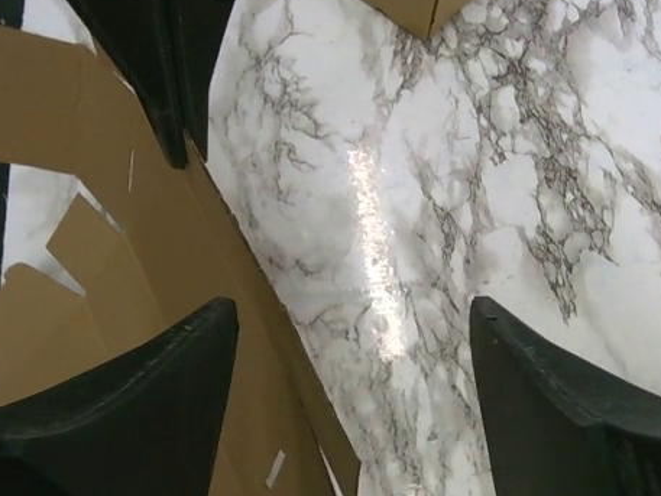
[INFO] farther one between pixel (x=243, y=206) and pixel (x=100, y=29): pixel (x=243, y=206)
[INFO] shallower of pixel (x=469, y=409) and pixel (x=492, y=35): pixel (x=469, y=409)
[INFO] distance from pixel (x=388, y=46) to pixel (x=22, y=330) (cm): 32.4
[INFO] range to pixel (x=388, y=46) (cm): 44.2
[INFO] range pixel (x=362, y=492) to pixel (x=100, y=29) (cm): 29.8
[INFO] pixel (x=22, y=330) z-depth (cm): 36.4
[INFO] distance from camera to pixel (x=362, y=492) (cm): 34.8
